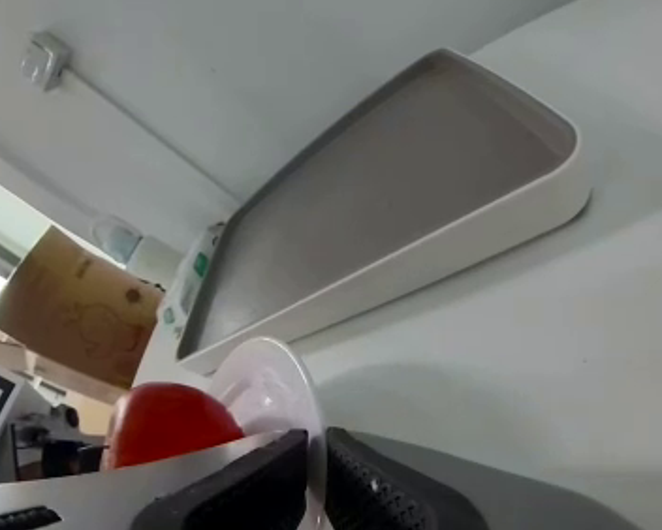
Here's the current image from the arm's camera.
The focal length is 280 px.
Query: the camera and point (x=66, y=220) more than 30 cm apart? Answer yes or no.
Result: yes
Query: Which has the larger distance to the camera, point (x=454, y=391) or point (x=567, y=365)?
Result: point (x=454, y=391)
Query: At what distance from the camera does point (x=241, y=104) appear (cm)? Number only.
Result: 45.6
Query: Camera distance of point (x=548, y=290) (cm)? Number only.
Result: 11.3
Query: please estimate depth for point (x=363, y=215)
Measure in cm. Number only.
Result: 22.7
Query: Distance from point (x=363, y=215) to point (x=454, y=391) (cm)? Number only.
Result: 15.0
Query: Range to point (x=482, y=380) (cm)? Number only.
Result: 11.2
